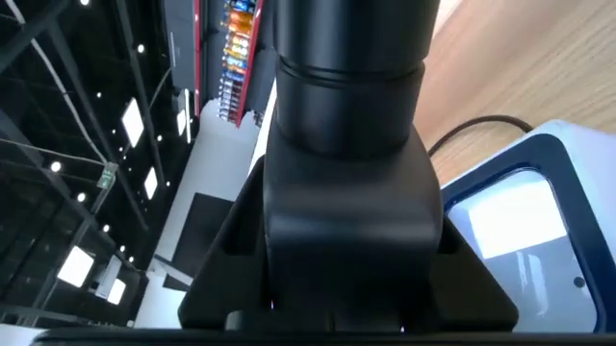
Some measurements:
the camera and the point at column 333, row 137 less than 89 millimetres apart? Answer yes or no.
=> yes
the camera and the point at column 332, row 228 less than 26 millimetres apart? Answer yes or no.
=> no
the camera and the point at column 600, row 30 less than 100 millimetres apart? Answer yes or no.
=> no
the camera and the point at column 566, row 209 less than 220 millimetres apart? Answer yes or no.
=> yes
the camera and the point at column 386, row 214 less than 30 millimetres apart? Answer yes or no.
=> no
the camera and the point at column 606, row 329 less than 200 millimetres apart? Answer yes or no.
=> yes
